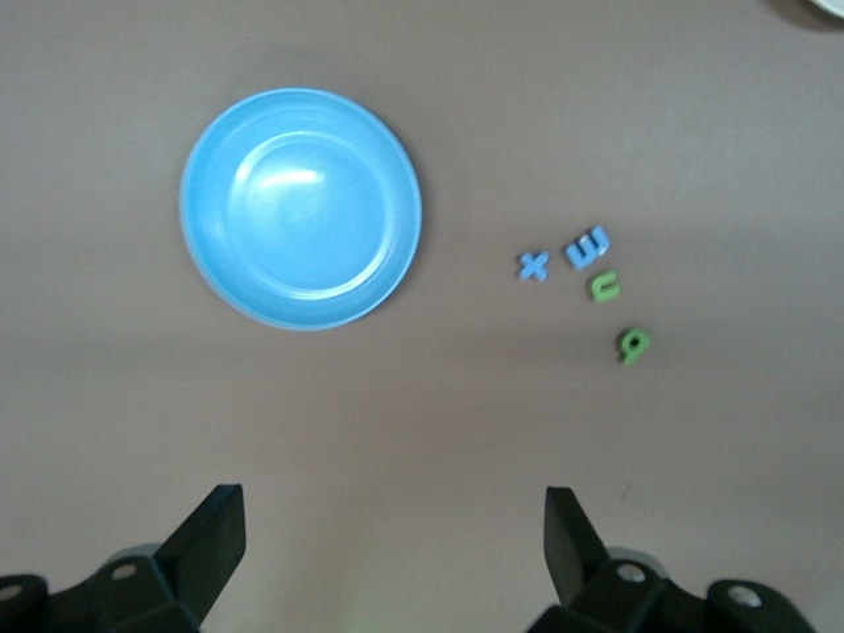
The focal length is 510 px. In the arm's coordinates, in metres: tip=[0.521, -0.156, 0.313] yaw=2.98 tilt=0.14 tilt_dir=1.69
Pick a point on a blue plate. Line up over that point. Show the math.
Blue plate: at (303, 203)
Going straight down, the gripper lands at: (401, 312)
Gap right in the picture ≈ -0.081 m
Gap up in the picture ≈ 0.101 m
Picture right, in the arm's axes = (cos(yaw), sin(yaw)) = (cos(2.98), sin(2.98)) = (-0.987, 0.161)
Picture up, in the arm's axes = (-sin(yaw), cos(yaw)) = (-0.161, -0.987)
Move = gap right * picture right + gap up * picture up = -0.081 * (-0.987, 0.161) + 0.101 * (-0.161, -0.987) = (0.064, -0.113) m
Goal = tip + move = (0.521, -0.156) + (0.064, -0.113) = (0.585, -0.269) m
Length of the move = sqrt(0.064^2 + (-0.113)^2) = 0.130 m
Lined up before moving (within 0.02 m)? 0.130 >= 0.02, so no
